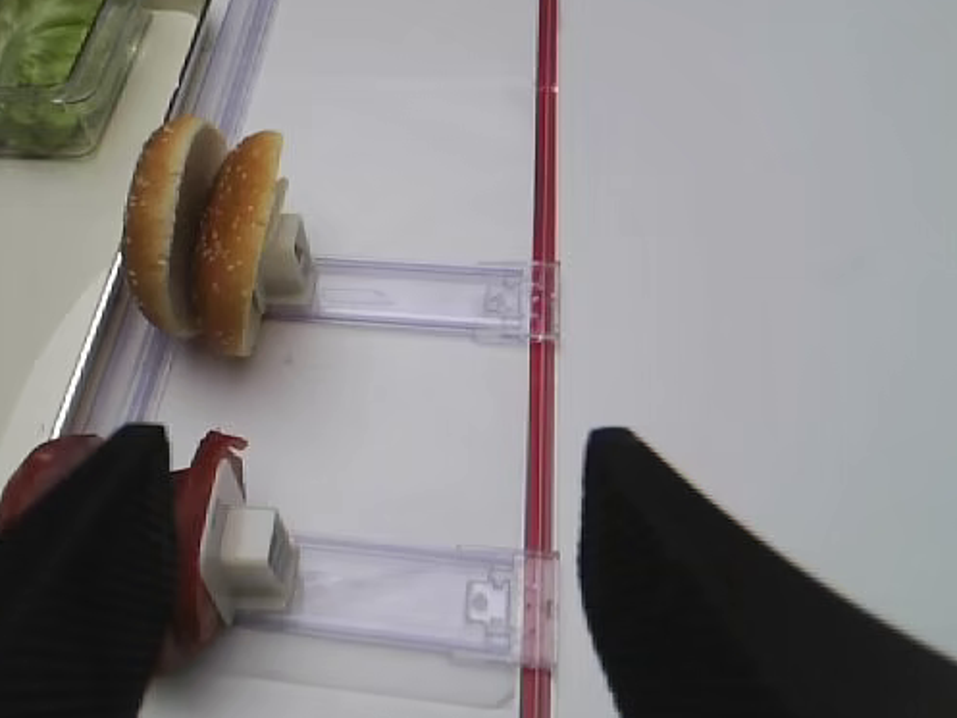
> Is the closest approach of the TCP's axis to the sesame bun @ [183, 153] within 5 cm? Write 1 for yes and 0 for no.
0
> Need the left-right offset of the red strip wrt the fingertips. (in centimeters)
right by 5.3
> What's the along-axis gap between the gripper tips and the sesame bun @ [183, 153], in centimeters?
23.8
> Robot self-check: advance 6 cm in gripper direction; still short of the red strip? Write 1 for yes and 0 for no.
1
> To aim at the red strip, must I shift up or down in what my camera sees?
down
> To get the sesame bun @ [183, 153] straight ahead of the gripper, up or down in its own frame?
down
